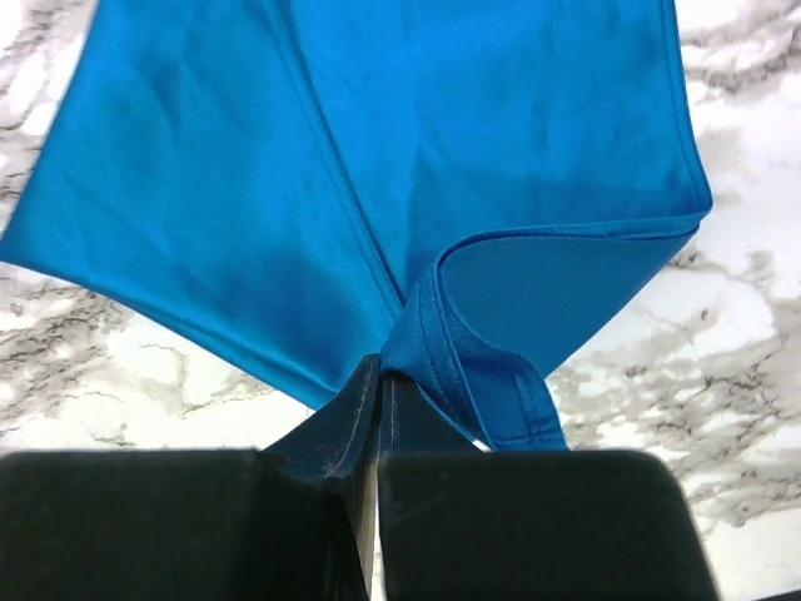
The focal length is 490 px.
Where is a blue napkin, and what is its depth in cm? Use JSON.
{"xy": [316, 184], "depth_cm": 23.5}
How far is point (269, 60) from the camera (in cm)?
22.4
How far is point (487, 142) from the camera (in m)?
0.23
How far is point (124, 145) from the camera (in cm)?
23.2
